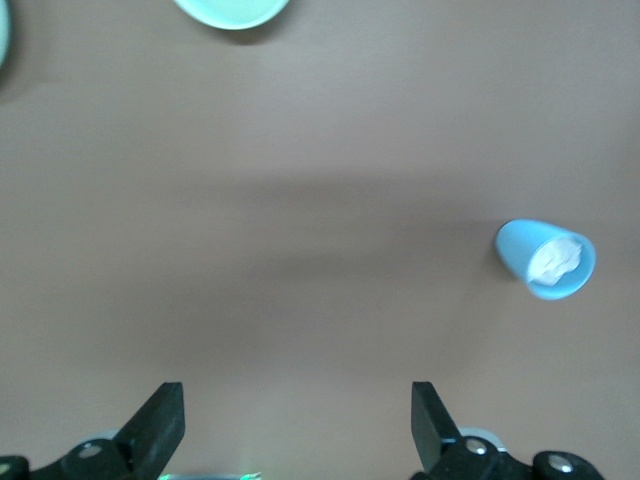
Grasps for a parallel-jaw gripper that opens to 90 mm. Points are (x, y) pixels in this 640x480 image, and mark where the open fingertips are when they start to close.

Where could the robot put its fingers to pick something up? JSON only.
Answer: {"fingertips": [[512, 279], [559, 221]]}

